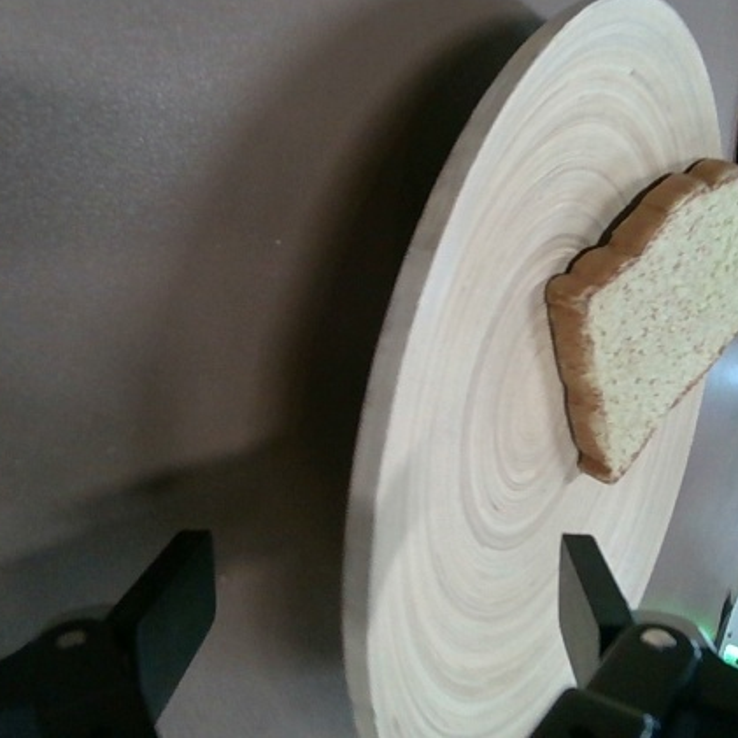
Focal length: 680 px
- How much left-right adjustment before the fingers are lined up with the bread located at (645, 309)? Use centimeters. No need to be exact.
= 11 to the right
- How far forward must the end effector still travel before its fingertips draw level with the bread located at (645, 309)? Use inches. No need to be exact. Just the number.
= 6
